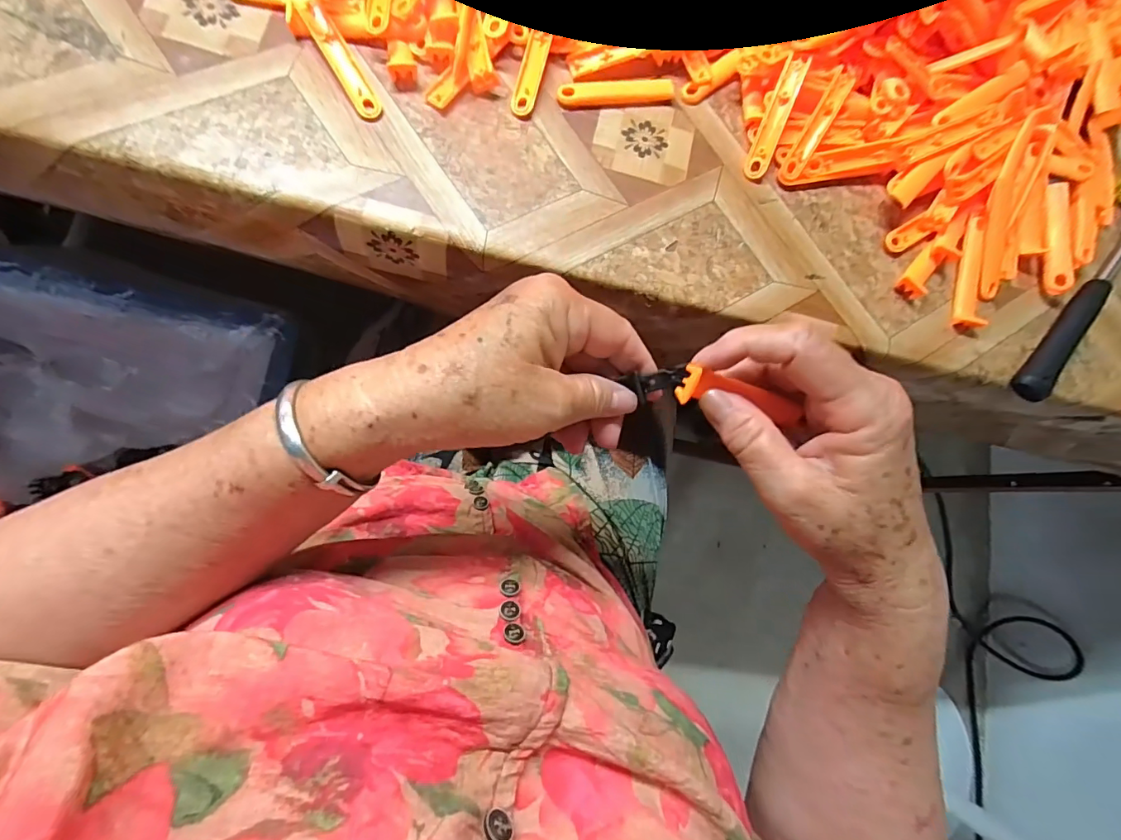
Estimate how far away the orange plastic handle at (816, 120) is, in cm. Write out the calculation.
Edge pixels: (850, 71), (781, 184)
True size ~ 8.7 cm
Size in pixels = sqrt((850 - 781)**2 + (184 - 71)**2) = 132 px
Focal length ~ 470 px
Depth = focal length * true size / size in pixels = 470 * 8.7 / 132 = 31.0 cm
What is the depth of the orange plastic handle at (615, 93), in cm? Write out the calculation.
Edge pixels: (556, 96), (675, 90)
True size ~ 7.7 cm
Size in pixels = sqrt((675 - 556)**2 + (96 - 90)**2) = 119 px
Depth = focal length * true size / size in pixels = 470 * 7.7 / 119 = 30.4 cm
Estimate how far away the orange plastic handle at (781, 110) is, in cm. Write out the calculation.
Edge pixels: (798, 58), (748, 179)
True size ~ 8.5 cm
Size in pixels = sqrt((798 - 748)**2 + (179 - 58)**2) = 131 px
Depth = focal length * true size / size in pixels = 470 * 8.5 / 131 = 30.5 cm
